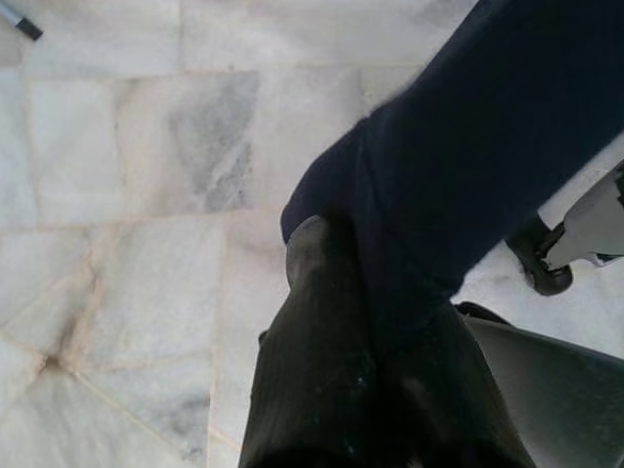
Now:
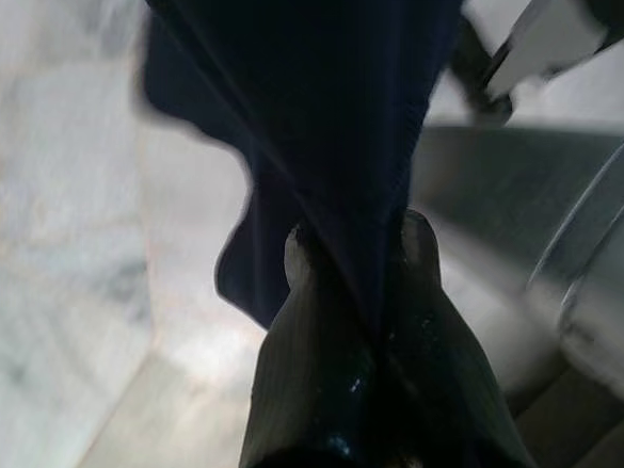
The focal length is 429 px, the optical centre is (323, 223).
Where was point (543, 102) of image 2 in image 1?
[600, 278]
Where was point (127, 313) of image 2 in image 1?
[182, 447]
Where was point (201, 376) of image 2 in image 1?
out of view
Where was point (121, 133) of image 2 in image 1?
[208, 275]
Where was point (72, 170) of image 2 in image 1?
[161, 303]
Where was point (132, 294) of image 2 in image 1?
[191, 428]
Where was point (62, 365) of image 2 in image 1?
out of view
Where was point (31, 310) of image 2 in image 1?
[96, 433]
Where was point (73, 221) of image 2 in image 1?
[152, 350]
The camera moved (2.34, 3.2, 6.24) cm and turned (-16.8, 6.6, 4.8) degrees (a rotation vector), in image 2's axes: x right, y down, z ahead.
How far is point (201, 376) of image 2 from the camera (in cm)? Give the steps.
In image 1: out of view, so can't triangulate
Estimated depth ≈ 70.3 cm
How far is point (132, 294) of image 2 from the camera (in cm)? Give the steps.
In image 1: (191, 428)
Lens distortion: small
Without the rotation = (191, 428) rotated by (16.8, -6.6, -4.8) degrees = (162, 305)
Parallax in x = 162 - 132 = 30 px
Pixels from centre = 162 - 323 = -161 px
Depth = (focal length · move right - pixels from centre · move ahead) / parallax = (429 · 2.34 - (-161) · 6.24) / 30 = (1003.86 - (-1004.64)) / 30 = 2008.5 / 30 = 67.0 cm
